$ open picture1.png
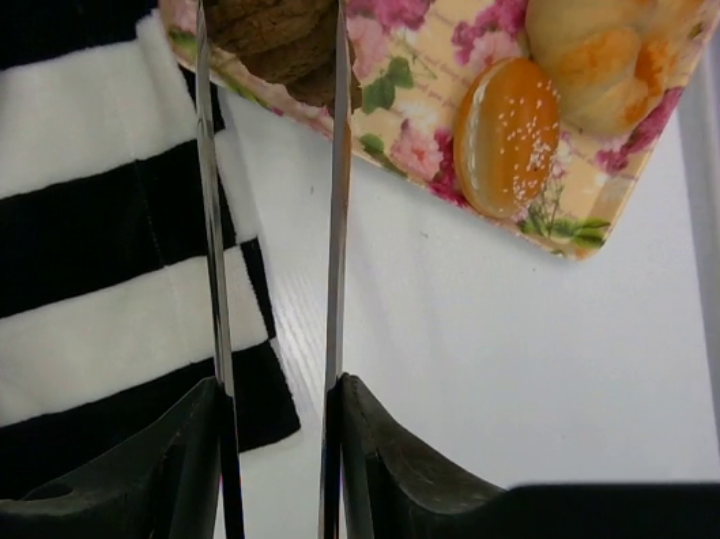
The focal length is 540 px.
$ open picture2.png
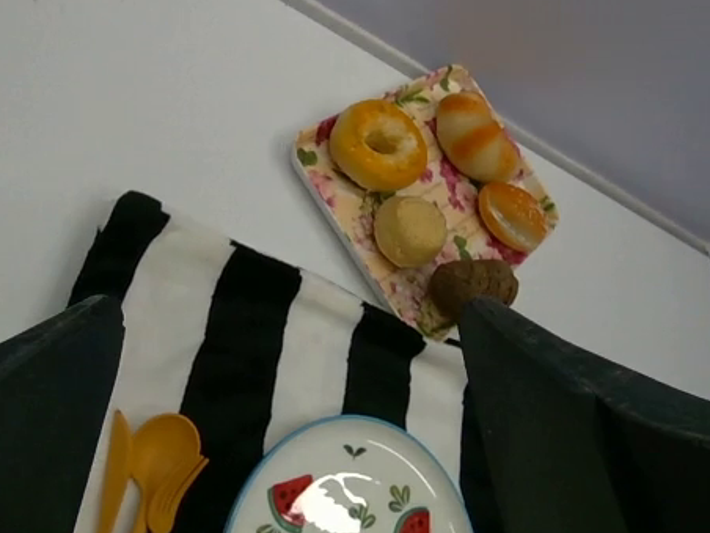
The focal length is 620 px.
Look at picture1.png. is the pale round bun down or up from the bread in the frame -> down
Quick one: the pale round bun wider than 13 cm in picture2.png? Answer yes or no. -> No
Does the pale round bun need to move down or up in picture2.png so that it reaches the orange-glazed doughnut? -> up
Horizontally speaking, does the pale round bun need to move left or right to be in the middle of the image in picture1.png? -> left
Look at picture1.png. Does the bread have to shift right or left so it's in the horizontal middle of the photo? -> left
